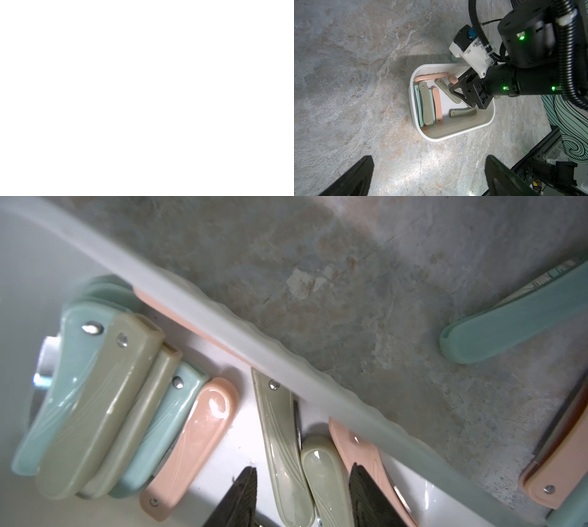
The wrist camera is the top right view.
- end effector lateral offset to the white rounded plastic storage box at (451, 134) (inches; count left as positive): -2
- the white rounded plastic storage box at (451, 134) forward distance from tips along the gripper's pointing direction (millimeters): 134
